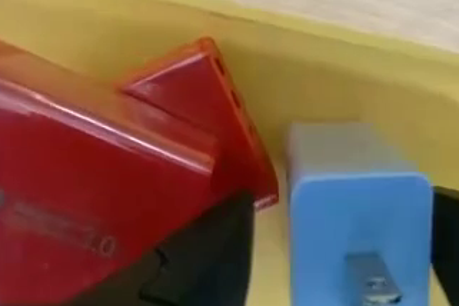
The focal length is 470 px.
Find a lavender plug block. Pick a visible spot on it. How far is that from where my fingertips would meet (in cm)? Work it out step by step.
Where the fingertips would meet: pixel (343, 209), depth ≈ 10.9 cm
Lavender plug block: pixel (361, 230), depth ≈ 8.6 cm
Forward = object depth - fingertip depth = 8.6 - 10.9 = -2.3 cm
Right of the fingertips ≈ 0.1 cm
Down from the fingertips ≈ 0.0 cm
Total distance = √(forward² + right² + down²) = √((-2.3)² + 0.1² + 0.0²) = 2.3 cm
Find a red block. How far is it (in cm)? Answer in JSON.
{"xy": [32, 189], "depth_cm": 8.6}
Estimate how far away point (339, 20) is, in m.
0.14
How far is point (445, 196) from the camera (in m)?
0.09
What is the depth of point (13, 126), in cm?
8.4
